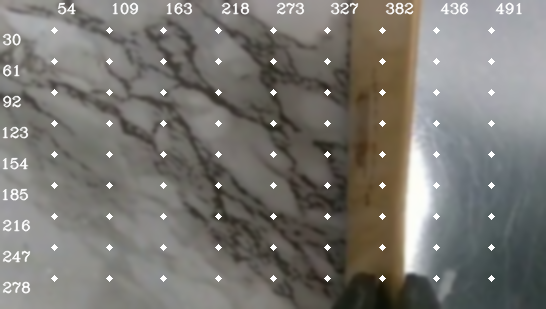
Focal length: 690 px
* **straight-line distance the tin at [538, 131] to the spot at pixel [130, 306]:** 117 millimetres
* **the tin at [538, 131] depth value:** 184 millimetres
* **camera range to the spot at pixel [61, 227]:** 174 millimetres
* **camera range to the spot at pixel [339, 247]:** 187 millimetres
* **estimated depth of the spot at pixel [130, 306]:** 180 millimetres
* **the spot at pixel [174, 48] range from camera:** 171 millimetres
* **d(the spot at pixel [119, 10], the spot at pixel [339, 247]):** 79 millimetres
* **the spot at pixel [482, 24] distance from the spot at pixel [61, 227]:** 116 millimetres
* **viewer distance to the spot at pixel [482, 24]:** 178 millimetres
